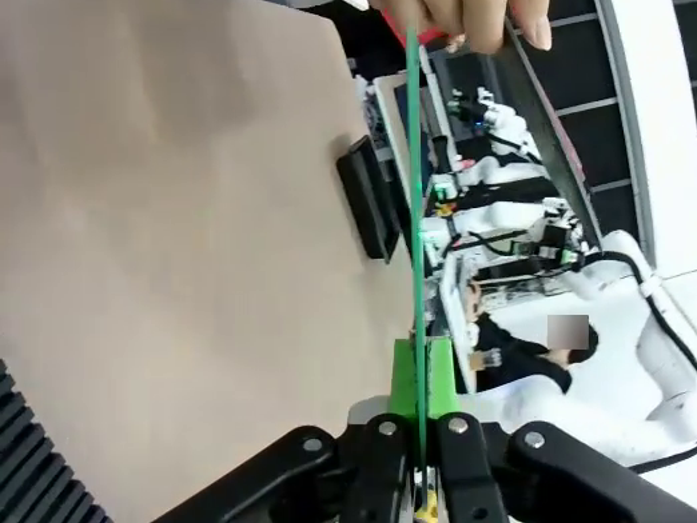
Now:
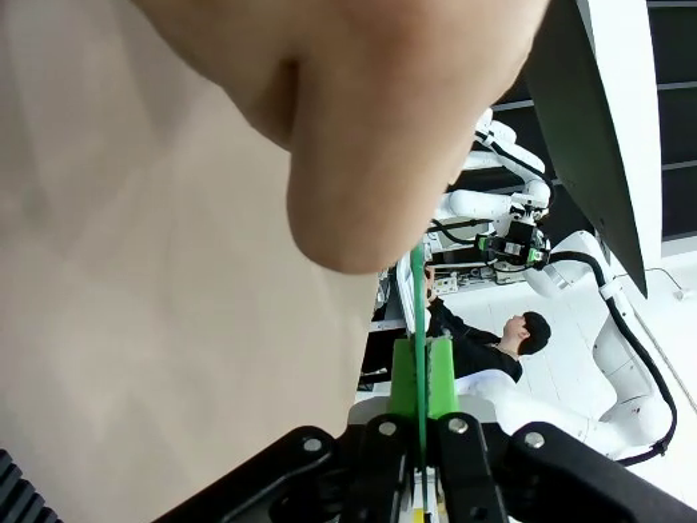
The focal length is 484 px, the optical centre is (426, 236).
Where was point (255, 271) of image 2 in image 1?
[285, 281]
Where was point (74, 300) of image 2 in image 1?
[106, 302]
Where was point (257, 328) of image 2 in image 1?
[287, 334]
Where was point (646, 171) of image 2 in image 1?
[686, 169]
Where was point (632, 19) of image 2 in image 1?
[659, 16]
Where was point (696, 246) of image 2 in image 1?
out of view
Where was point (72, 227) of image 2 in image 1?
[104, 238]
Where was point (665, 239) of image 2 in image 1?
out of view
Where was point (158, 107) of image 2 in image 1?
[181, 130]
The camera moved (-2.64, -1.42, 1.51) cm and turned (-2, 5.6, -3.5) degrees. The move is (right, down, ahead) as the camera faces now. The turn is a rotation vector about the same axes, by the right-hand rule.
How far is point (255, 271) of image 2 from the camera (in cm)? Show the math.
In image 1: (285, 281)
Lens distortion: too large to triangulate
Depth by eye ≈ 42.8 cm
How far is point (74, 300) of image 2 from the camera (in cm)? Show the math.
In image 1: (106, 302)
Lens distortion: too large to triangulate
Depth by eye ≈ 19.4 cm
